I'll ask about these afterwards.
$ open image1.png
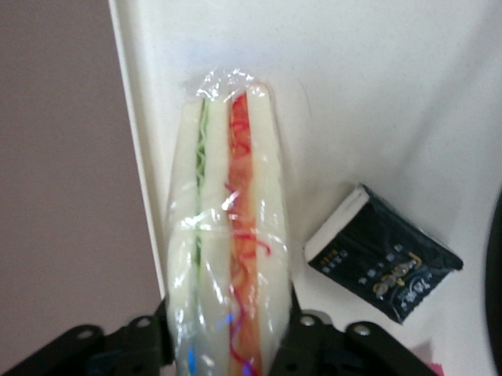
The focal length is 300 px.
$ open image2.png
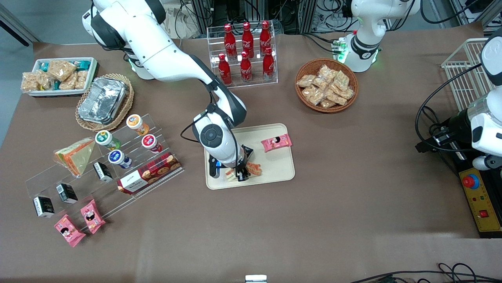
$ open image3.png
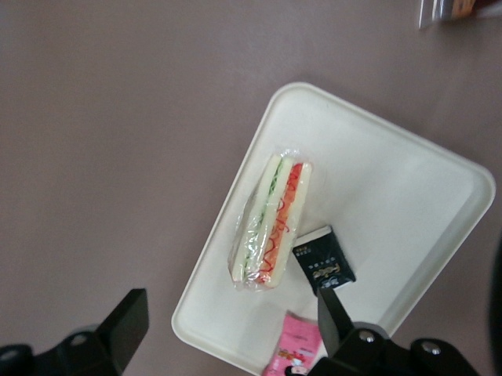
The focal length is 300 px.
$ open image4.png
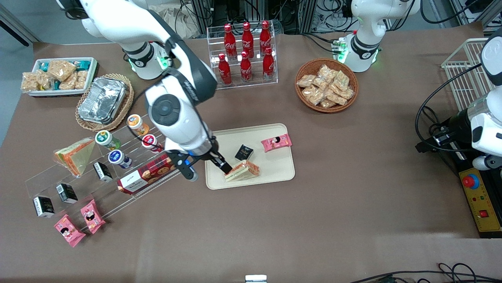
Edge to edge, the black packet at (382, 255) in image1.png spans three inches.
